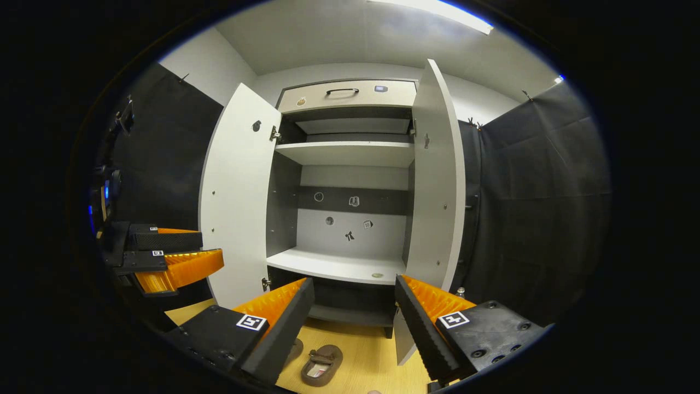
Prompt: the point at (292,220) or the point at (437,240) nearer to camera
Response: point at (437,240)

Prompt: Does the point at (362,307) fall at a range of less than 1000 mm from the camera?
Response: yep

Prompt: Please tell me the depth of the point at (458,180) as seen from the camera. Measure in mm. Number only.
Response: 198

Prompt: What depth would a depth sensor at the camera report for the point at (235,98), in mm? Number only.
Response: 307

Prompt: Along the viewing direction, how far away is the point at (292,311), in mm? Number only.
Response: 92

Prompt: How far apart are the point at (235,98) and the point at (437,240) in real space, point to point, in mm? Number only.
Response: 596

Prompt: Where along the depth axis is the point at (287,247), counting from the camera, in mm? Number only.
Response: 696

